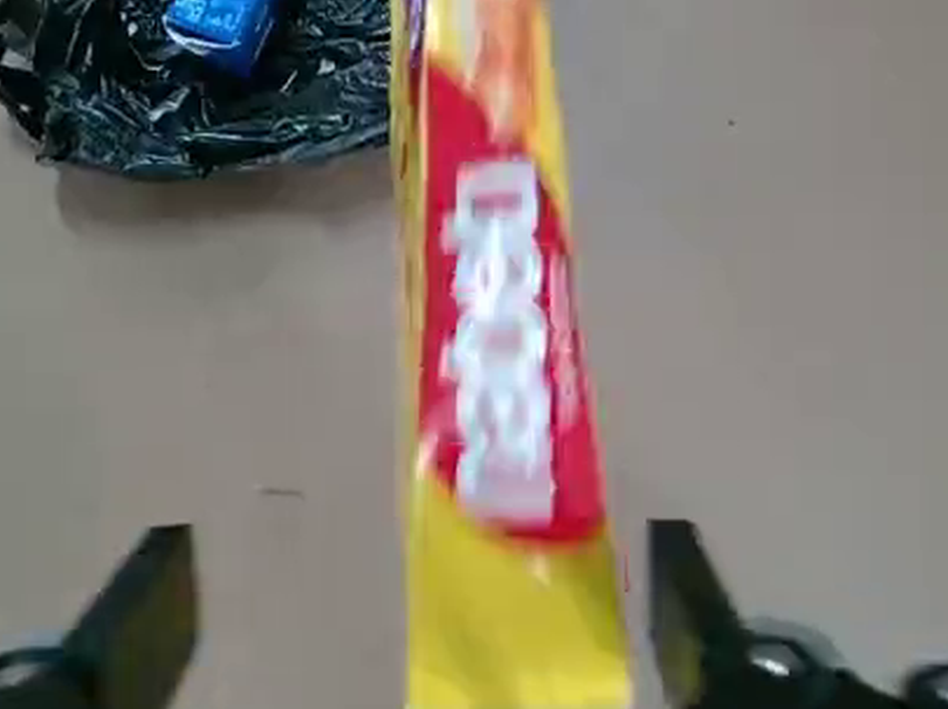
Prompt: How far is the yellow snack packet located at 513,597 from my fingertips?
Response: 3.2 centimeters.

